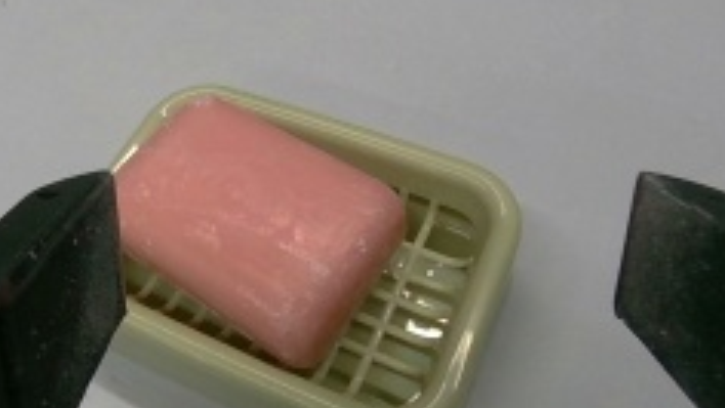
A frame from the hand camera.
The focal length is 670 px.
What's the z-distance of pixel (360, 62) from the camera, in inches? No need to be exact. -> ~10 inches
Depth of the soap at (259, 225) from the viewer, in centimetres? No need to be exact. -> ~18 centimetres
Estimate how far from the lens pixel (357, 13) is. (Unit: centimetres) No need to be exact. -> ~28 centimetres
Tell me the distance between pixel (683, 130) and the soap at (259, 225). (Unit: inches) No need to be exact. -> ~6 inches
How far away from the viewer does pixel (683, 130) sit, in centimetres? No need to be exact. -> ~24 centimetres
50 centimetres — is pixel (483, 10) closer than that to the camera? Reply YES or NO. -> YES
